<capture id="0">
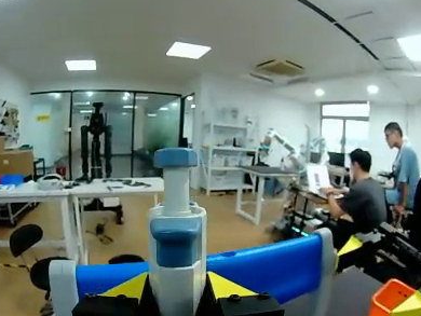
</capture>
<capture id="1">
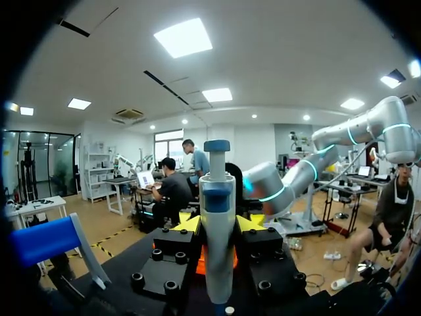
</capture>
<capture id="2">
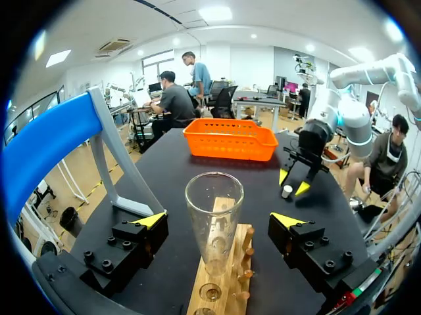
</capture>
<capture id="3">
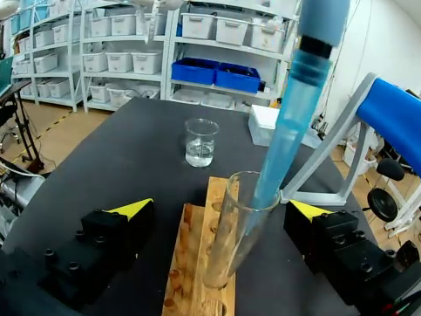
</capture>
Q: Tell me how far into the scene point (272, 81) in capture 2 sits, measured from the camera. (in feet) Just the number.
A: 13.7
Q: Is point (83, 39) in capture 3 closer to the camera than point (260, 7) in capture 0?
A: Yes
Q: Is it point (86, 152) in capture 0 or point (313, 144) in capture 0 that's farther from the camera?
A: point (313, 144) in capture 0
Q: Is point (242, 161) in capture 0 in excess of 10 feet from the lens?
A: Yes
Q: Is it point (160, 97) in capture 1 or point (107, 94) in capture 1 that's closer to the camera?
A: point (107, 94) in capture 1
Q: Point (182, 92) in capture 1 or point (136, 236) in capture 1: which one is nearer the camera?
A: point (136, 236) in capture 1
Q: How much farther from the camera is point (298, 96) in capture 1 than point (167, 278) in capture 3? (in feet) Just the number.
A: 8.1
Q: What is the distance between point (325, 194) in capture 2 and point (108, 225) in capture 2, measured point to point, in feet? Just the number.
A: 1.9
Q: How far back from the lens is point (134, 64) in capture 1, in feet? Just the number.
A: 4.6
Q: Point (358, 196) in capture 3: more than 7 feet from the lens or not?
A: No
